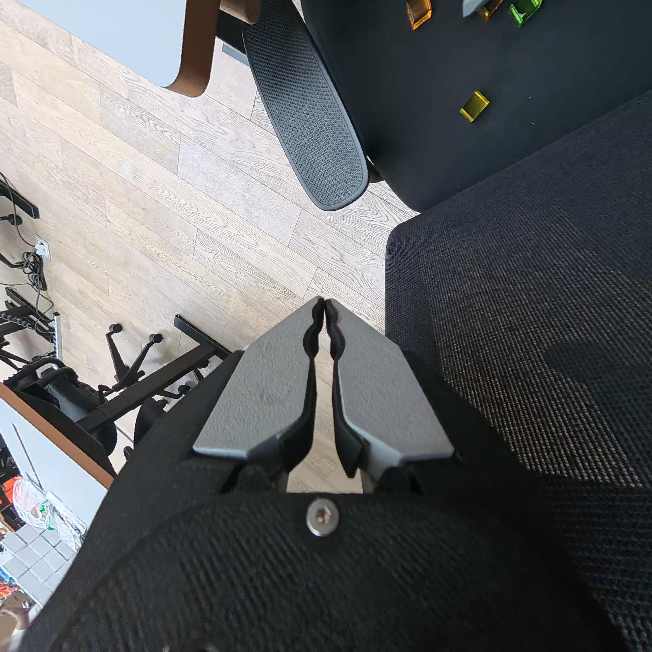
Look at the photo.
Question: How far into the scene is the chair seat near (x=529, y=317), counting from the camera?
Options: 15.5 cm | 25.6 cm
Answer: 15.5 cm

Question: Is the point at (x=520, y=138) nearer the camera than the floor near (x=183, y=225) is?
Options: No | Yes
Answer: Yes

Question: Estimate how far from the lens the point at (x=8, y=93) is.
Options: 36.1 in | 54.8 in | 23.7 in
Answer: 54.8 in

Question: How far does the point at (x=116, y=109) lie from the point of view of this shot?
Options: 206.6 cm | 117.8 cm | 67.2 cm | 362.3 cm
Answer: 117.8 cm

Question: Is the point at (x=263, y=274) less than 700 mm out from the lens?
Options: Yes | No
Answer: No

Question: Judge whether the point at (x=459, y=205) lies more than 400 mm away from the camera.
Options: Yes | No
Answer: No

